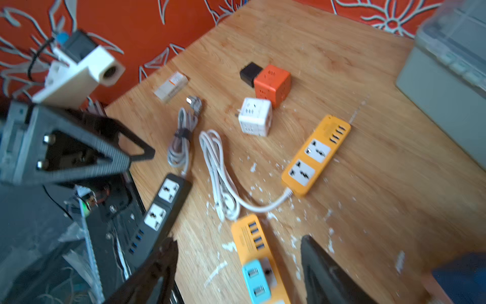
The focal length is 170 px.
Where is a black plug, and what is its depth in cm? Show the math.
Location: (156, 225)
Opposite edges: (145, 214), (170, 229)
Size in the image = √((170 − 145)² + (229 − 214)²) = 29 px
Actual size ≈ 5.7 cm
Depth = focal length × actual size ÷ size in the image = 170 × 5.7 ÷ 29 = 33.4 cm
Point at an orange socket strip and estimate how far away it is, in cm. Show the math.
Location: (314, 155)
Opposite edges: (290, 188), (340, 119)
Size in the image = √((340 − 290)² + (188 − 119)²) = 85 px
Actual size ≈ 16.3 cm
Depth = focal length × actual size ÷ size in the image = 170 × 16.3 ÷ 85 = 32.6 cm
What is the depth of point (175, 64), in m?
0.588
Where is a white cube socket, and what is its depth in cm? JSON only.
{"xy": [255, 114], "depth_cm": 34.7}
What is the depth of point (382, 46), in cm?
41.8
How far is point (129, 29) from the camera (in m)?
0.525
